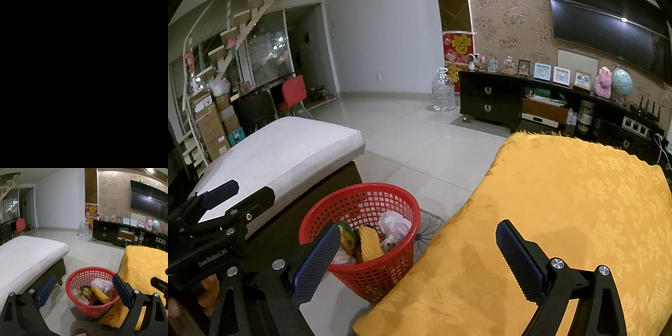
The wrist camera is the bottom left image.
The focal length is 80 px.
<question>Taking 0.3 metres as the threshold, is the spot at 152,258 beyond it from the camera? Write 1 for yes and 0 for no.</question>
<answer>1</answer>
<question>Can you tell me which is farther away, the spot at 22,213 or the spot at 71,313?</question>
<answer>The spot at 22,213.</answer>
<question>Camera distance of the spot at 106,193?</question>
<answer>1.44 metres.</answer>
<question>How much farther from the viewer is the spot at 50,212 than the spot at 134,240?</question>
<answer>0.99 metres.</answer>
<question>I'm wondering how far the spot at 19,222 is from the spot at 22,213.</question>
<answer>2.92 metres.</answer>
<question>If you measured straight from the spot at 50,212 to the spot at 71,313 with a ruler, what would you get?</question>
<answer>2.91 metres.</answer>
